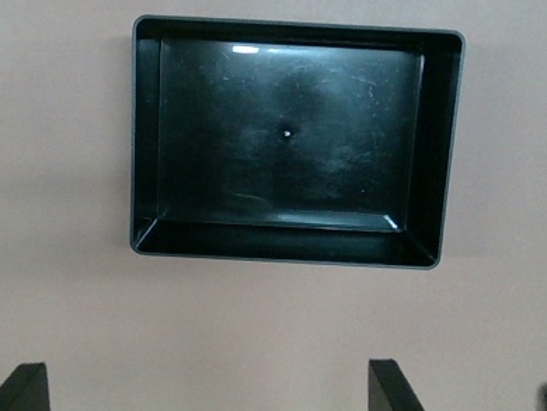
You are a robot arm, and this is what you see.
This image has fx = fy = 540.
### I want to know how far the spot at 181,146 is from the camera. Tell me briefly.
Approximately 0.637 m.

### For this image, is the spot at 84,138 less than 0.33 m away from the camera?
No

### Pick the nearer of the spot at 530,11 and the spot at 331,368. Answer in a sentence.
The spot at 530,11 is in front.

